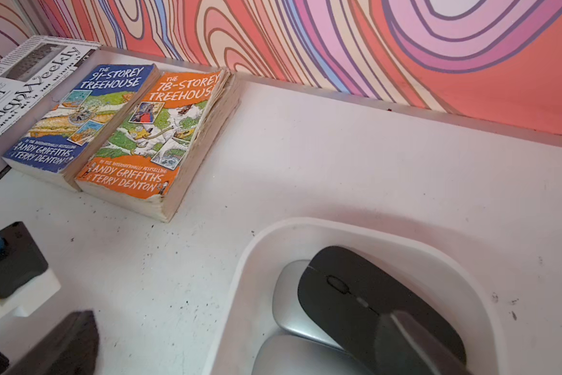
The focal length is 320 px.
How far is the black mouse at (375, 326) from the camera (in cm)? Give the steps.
Actual size ~ 5.7 cm
Edges: (352, 355), (407, 288)
Size in pixels = sqrt((407 - 352)**2 + (355 - 288)**2) = 87 px
Distance from the camera = focal length * actual size / size in pixels = 320 * 5.7 / 87 = 21.0 cm
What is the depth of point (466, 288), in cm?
21.0
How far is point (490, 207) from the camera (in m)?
0.304
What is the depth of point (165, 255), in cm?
32.3
